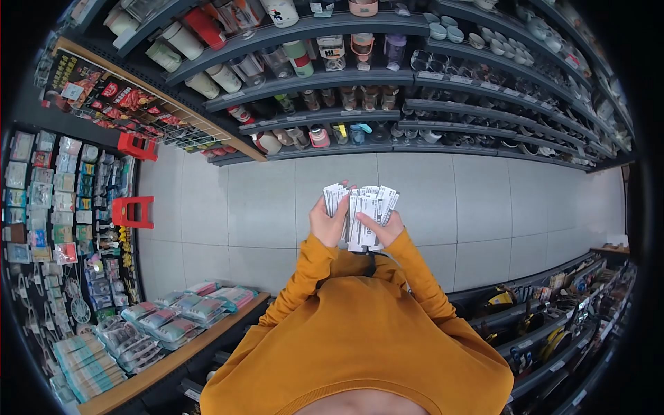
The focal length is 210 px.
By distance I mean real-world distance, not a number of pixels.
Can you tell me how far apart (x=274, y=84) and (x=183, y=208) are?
5.294 feet

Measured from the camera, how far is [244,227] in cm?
164.1

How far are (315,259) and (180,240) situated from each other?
6.588ft

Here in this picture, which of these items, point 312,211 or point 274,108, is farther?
point 274,108

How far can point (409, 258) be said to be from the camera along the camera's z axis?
0.373 metres

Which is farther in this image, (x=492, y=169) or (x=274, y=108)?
(x=492, y=169)

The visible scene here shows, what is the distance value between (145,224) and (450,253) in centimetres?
300.0

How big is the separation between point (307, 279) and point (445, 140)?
1.318m

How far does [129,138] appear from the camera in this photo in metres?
1.482

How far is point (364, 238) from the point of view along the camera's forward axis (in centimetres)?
41.9

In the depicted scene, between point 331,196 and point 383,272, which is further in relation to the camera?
point 383,272

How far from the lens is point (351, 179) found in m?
1.545

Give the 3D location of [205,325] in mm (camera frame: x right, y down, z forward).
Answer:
(-588, 582, 860)

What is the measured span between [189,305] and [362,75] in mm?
1422

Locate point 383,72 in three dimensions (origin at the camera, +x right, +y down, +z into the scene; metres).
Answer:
(0.235, -0.518, 0.638)

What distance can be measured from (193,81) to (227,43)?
26.4cm

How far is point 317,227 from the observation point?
0.381 metres

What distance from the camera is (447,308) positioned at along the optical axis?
36.1 centimetres

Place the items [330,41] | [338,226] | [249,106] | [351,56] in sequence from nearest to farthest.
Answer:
1. [338,226]
2. [330,41]
3. [351,56]
4. [249,106]

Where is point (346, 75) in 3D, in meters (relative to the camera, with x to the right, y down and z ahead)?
(0.099, -0.508, 0.666)

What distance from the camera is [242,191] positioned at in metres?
1.604

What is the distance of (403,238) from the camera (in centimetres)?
38.4

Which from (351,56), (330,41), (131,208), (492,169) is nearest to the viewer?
(330,41)
